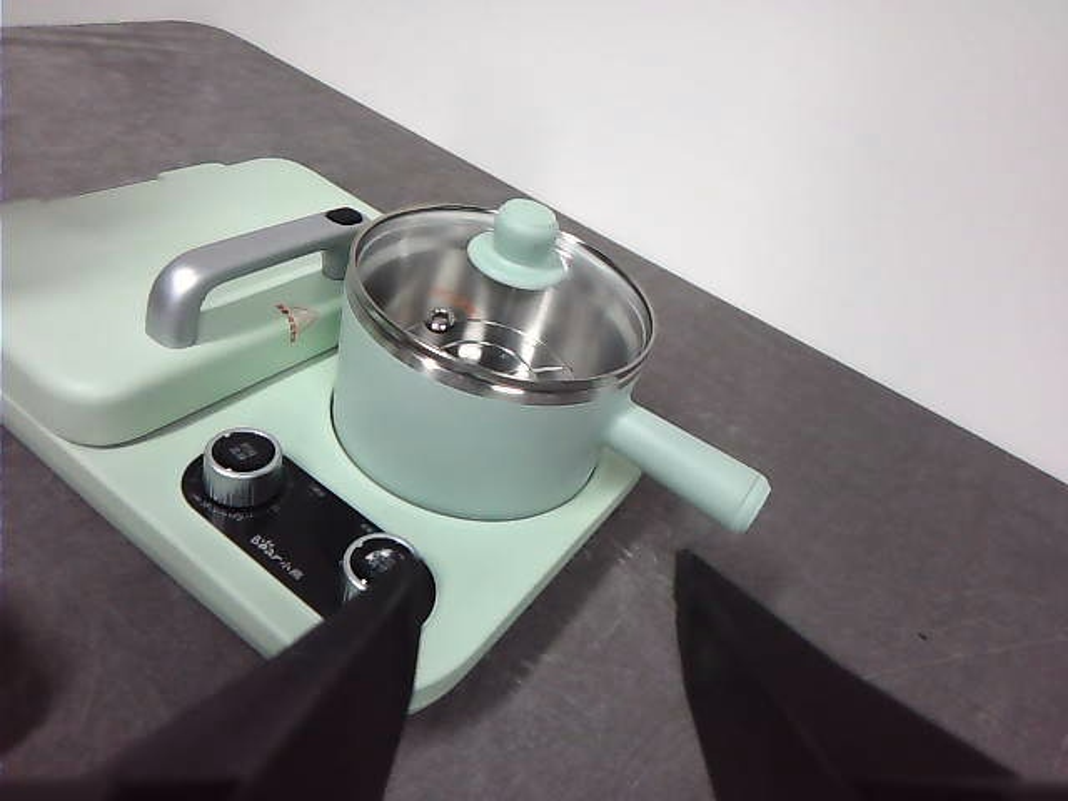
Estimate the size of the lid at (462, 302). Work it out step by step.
Actual size ≈ 15.6 cm
Opposite edges: (349, 302), (646, 302)
Apparent size = 646 - 349 = 297 px
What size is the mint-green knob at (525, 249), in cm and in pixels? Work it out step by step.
Actual size ≈ 4.3 cm
Opposite edges: (495, 221), (558, 280)
Apparent size = sqrt((558 - 495)^2 + (280 - 221)^2) = 86 px
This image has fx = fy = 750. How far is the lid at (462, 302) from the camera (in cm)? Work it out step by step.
Depth = focal length * actual size / apparent size = 750 * 15.6 / 297 = 39.4 cm
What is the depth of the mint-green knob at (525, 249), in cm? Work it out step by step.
Depth = focal length * actual size / apparent size = 750 * 4.3 / 86 = 37.5 cm
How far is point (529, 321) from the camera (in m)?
0.424
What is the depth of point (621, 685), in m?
0.389
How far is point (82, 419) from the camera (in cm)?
33.3
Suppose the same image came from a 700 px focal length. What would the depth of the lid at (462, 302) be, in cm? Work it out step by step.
Depth = focal length * actual size / apparent size = 700 * 15.6 / 297 = 36.8 cm
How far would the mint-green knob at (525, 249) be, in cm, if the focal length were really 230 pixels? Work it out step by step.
Depth = focal length * actual size / apparent size = 230 * 4.3 / 86 = 11.5 cm
